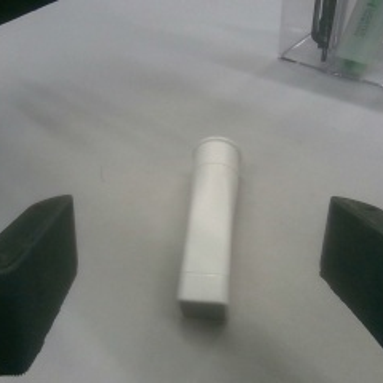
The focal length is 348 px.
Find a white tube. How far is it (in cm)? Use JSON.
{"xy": [209, 229], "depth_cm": 14.7}
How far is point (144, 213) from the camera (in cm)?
18.7
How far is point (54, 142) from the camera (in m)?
0.242
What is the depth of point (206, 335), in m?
0.138
